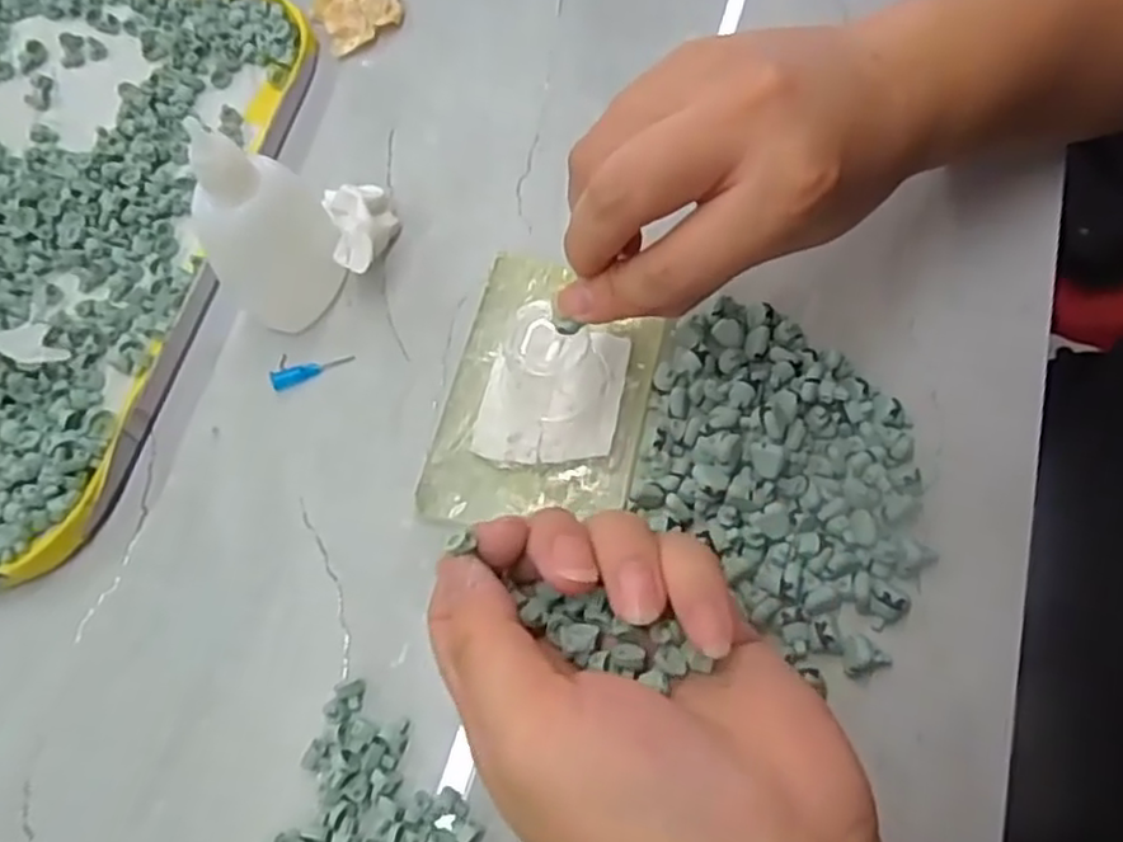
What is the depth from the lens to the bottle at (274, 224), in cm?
28.5
